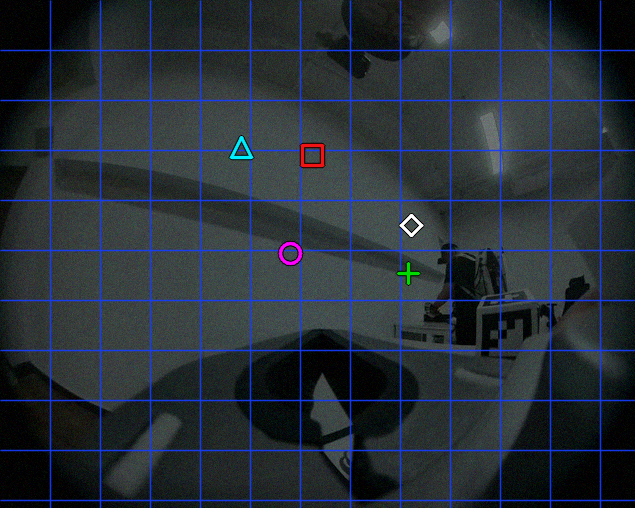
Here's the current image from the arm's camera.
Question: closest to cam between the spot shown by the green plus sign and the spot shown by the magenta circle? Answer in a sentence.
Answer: The spot shown by the magenta circle is closer.

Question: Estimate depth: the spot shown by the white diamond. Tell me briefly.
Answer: 171 cm, roughly.

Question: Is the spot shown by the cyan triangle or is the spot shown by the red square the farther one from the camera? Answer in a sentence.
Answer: The spot shown by the red square is the farther one.

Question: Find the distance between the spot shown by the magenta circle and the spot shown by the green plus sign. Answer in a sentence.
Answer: I'd say 148 cm.

